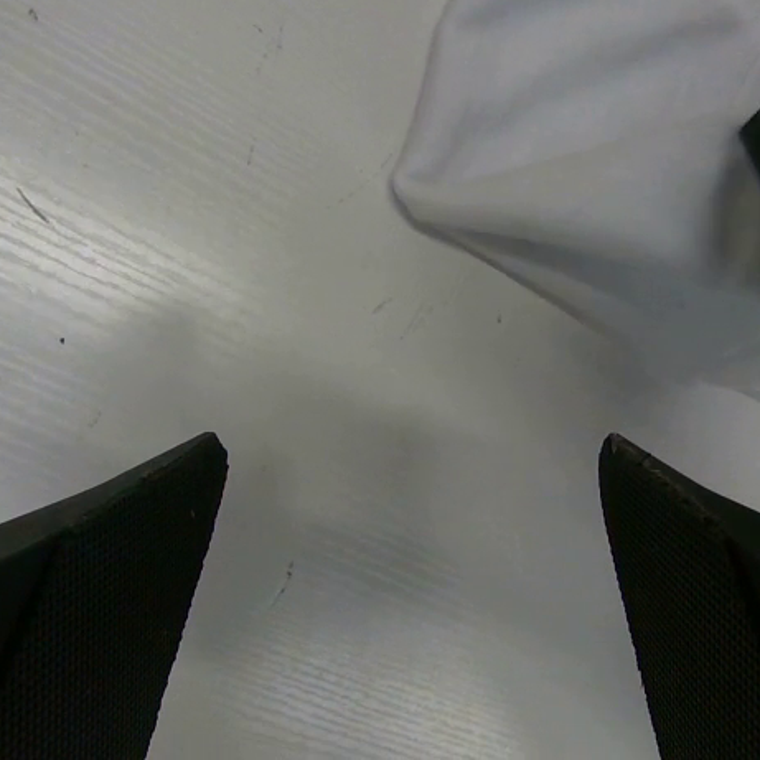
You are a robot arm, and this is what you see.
end effector lateral offset to the cloth at pixel 574,154	right: 60 millimeters
axial distance tip to the cloth at pixel 574,154	144 millimeters
